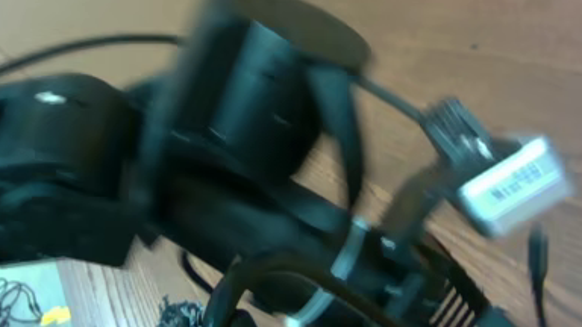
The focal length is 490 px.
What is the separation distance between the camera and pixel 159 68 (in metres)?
0.924

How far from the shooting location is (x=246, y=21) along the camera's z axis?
169mm

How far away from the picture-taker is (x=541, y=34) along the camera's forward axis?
597mm

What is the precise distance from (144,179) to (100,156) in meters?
0.020

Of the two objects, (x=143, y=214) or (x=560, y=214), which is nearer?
(x=143, y=214)

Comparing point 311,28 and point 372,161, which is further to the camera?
point 372,161

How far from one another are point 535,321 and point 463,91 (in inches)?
11.15

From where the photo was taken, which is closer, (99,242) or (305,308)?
(99,242)

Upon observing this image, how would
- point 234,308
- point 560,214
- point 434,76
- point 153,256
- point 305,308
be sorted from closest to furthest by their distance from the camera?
point 234,308
point 305,308
point 560,214
point 434,76
point 153,256

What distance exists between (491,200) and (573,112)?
359mm

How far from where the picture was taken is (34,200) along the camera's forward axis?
0.172 metres

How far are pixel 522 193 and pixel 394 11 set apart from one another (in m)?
0.628

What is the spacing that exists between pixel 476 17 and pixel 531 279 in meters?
0.384

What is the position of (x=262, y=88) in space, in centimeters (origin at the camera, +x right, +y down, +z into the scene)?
(-1.0, -2.7, 17.5)

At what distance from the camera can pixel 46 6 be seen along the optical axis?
77.9cm

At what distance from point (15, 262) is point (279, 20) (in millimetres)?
147

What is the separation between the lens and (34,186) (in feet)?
0.565

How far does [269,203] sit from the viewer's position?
0.706 feet

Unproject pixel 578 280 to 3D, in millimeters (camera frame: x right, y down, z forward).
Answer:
(219, 90, 414)

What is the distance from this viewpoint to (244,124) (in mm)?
181

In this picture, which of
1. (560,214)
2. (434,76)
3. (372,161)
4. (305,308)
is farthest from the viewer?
(434,76)

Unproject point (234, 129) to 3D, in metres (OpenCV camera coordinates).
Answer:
(-0.022, -0.013, 0.183)

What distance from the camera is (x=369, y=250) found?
219 millimetres
